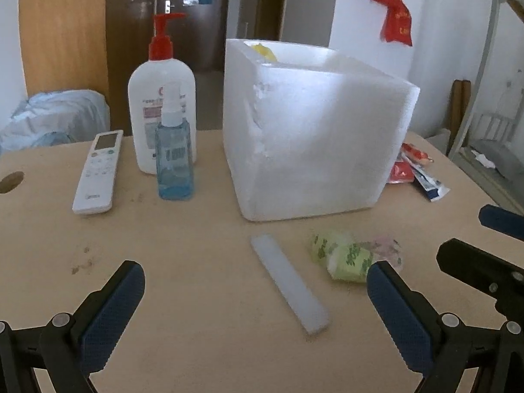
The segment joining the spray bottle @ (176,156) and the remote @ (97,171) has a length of 12 cm.
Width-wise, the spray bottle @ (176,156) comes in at 4 cm.
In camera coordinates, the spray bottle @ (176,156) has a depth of 27 cm.
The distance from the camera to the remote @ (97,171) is 30 cm.
